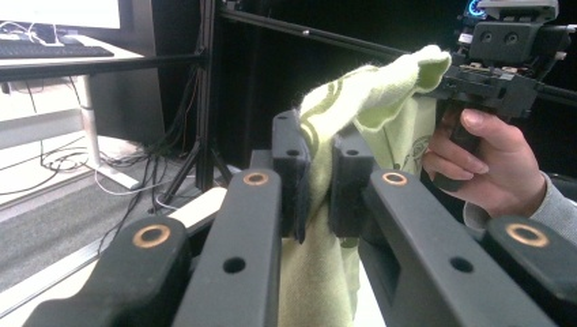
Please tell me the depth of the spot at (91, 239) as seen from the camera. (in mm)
Maybe 1335 millimetres.
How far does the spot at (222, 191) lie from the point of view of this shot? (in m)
Its depth is about 0.791 metres.
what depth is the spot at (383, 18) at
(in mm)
1111 millimetres from the camera.
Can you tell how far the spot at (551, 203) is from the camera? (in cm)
26.6 centimetres or so.
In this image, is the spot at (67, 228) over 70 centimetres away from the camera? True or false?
True
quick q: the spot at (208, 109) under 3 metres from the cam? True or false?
True
